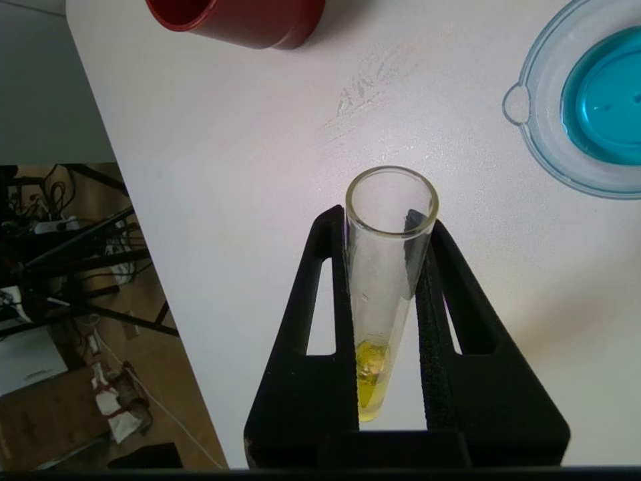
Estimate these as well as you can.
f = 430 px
For this image, determine the depth of the point at (31,368). A rough figure will do. Tell me briefly. About 2267 mm.
For this photo, is the point at (599,129) or the point at (357,123) closer to the camera? Tell me briefly. The point at (599,129) is closer to the camera.
How distant is the point at (191,276) from the point at (357,123)? A rough figure will do. Tell me briefly. The distance is about 236 mm.
Let me check the distance from the point at (523,208) to the point at (599,129). A rough figure will do. Tell me briefly. Straight line: 54 mm.
Along the viewing direction, how far away is the point at (191,276)? A rough figure will do. Tell me briefly. I'd estimate 431 mm.
